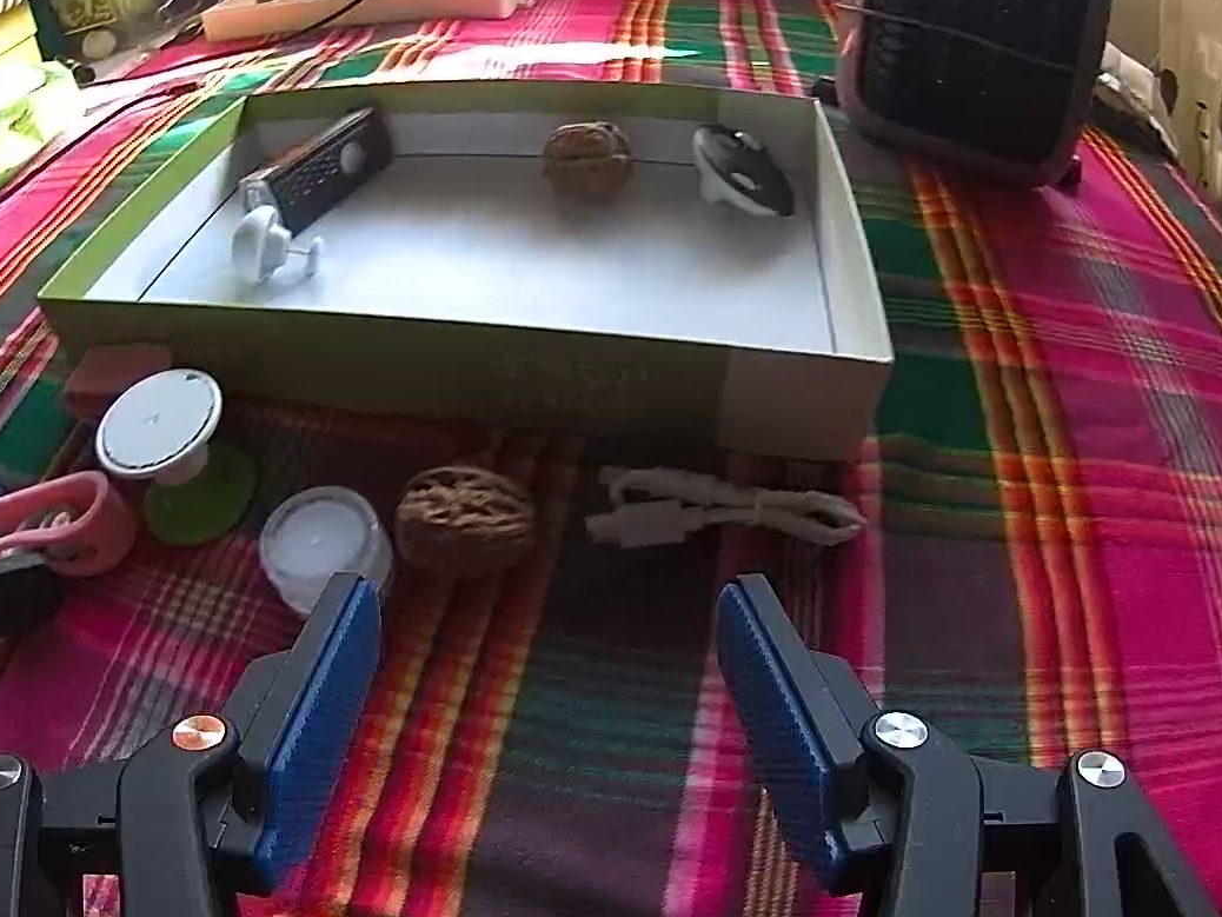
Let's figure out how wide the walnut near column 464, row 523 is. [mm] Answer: 28mm
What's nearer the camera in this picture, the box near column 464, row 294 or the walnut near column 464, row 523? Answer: The walnut
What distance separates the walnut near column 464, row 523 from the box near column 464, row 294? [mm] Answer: 101mm
